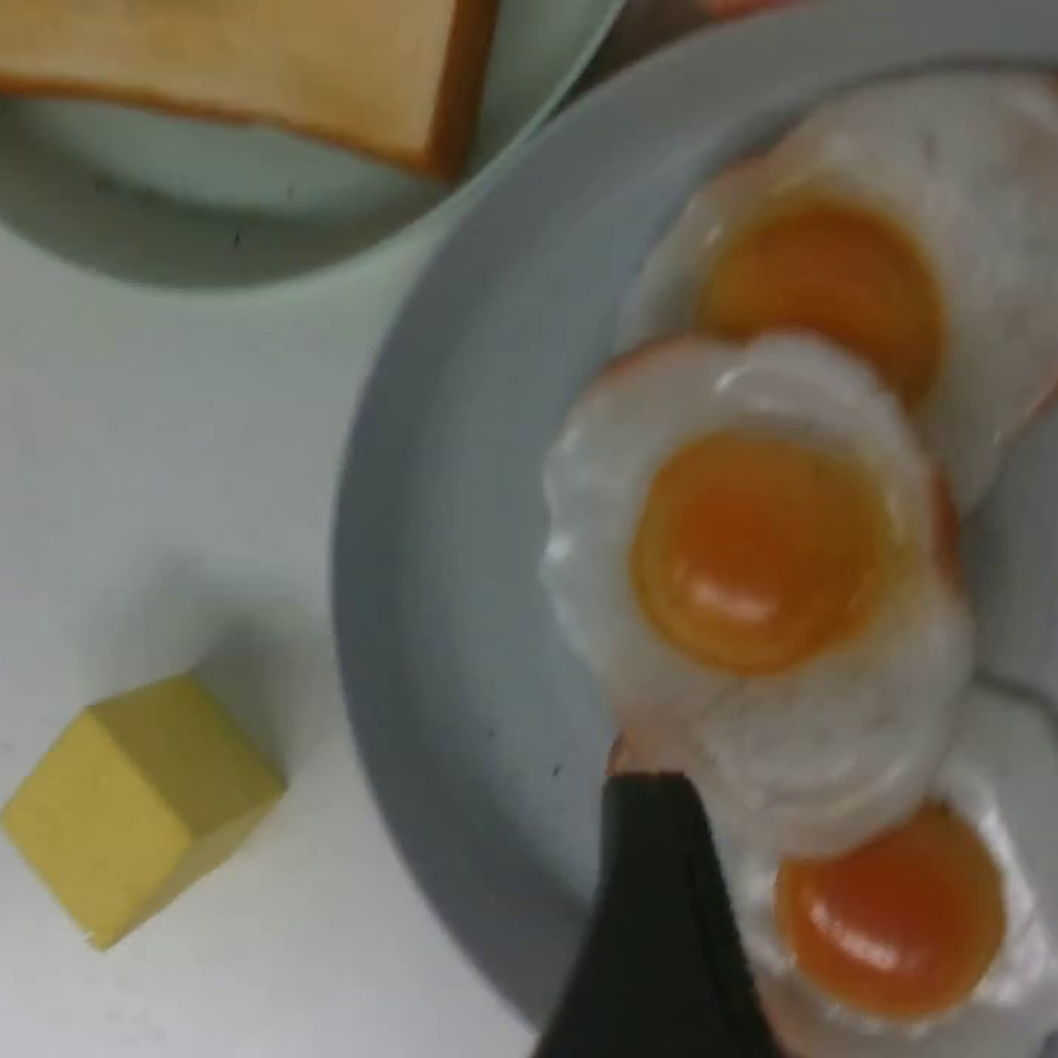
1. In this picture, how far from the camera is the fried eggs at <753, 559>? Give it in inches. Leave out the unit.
8.5
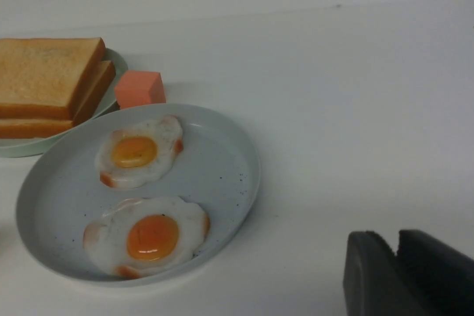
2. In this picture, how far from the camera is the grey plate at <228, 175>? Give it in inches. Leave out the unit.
12.9
